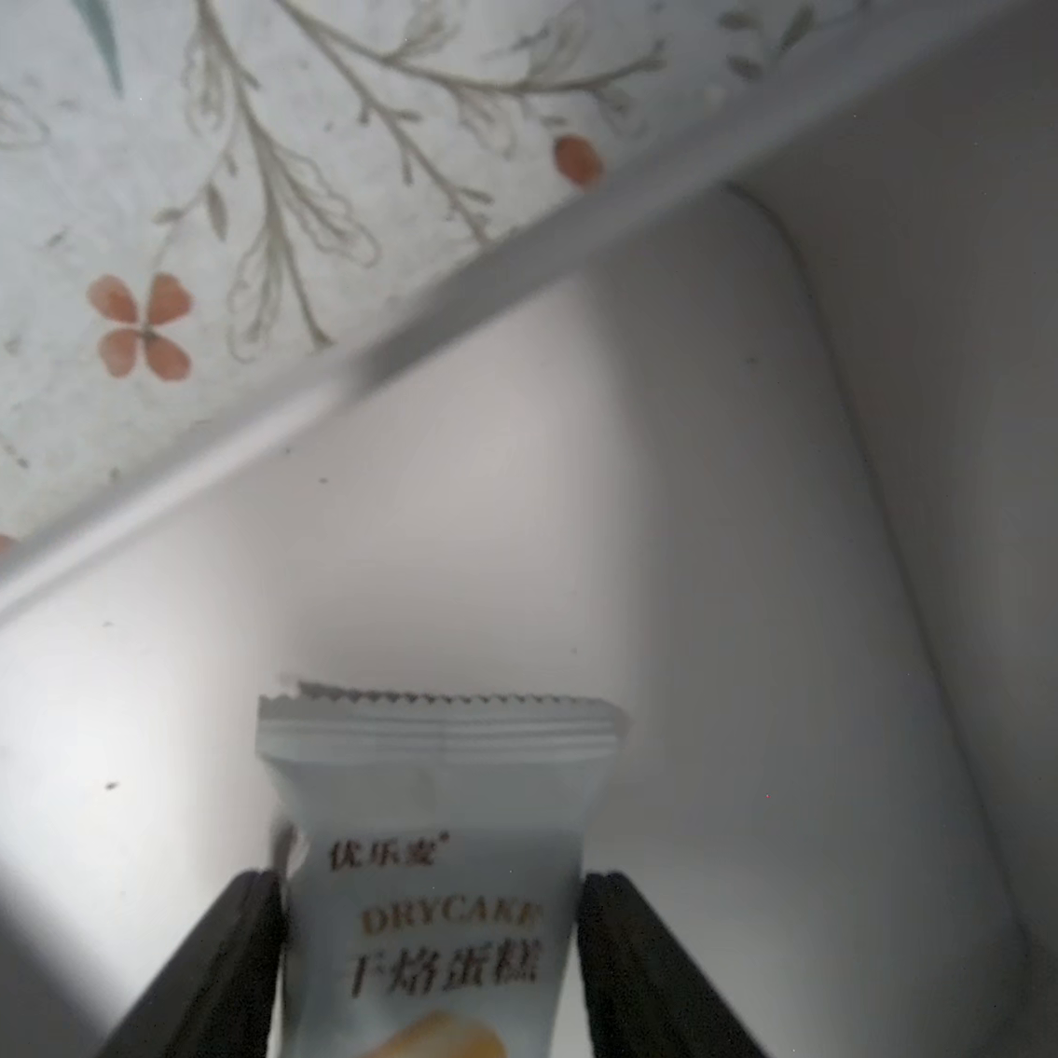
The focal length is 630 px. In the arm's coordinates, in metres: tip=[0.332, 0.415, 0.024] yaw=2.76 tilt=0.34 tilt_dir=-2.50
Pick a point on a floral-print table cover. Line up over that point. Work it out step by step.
Floral-print table cover: pixel (58, 212)
Going straight down, the gripper lands at: (429, 853)
Gap right in the picture ~ -0.050 m
Gap up in the picture ~ 0.092 m
Picture right, in the arm's axes = (cos(yaw), sin(yaw)) = (cos(2.76), sin(2.76)) = (-0.928, 0.372)
Picture up, in the arm's axes = (-sin(yaw), cos(yaw)) = (-0.372, -0.928)
Move = gap right * picture right + gap up * picture up = -0.050 * (-0.928, 0.372) + 0.092 * (-0.372, -0.928) = (0.012, -0.104) m
New position = tip + move = (0.332, 0.415) + (0.012, -0.104) = (0.344, 0.311) m
Distance to move = sqrt(0.012**2 + (-0.104)**2) = 0.105 m
Lined up before the move (within 0.02 m)? 0.105 >= 0.02, so no
